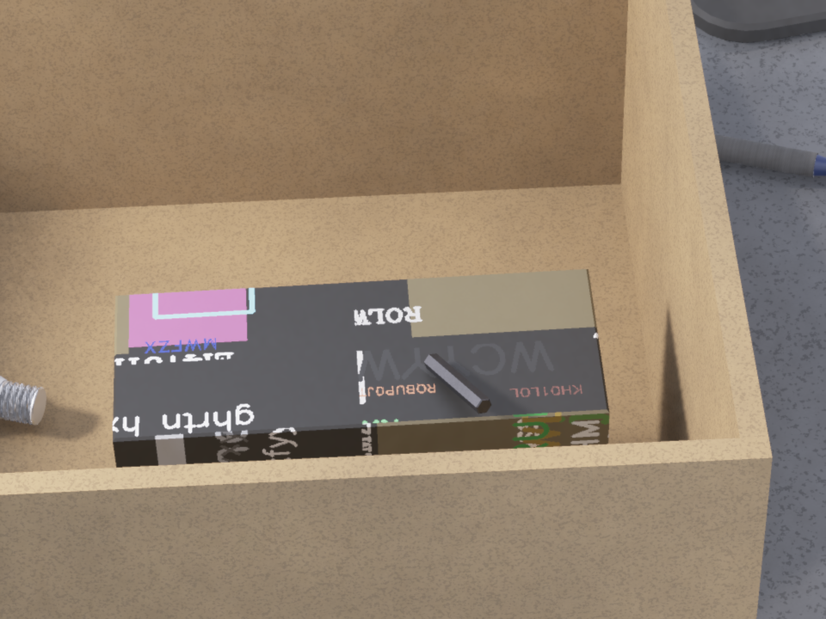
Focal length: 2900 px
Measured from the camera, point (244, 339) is 92 cm away.
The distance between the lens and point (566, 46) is 106 cm.
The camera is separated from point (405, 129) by 108 cm.
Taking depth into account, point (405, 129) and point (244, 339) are 18 cm apart.
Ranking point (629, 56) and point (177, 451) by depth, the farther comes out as point (629, 56).
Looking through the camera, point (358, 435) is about 90 cm away.
